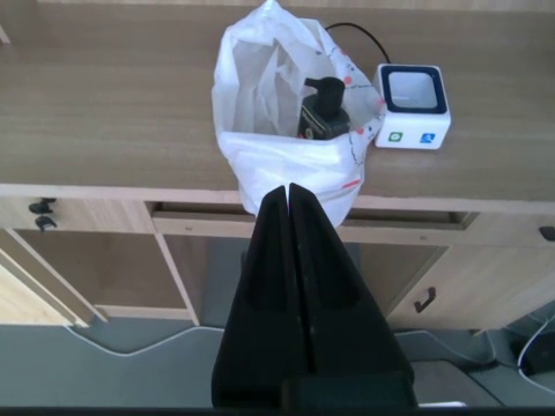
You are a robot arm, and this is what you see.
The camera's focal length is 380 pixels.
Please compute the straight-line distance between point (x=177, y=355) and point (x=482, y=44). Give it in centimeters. That's roughly 105.9cm.
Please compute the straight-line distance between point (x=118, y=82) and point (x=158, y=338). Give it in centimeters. That's roughly 76.9cm.
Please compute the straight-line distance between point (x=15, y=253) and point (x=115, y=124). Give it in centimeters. That's roughly 39.2cm.
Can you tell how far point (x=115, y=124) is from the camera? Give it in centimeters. The depth is 59.7cm.
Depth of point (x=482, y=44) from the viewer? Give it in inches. Point (x=482, y=44) sits about 30.8in away.
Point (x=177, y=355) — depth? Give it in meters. About 1.096m.
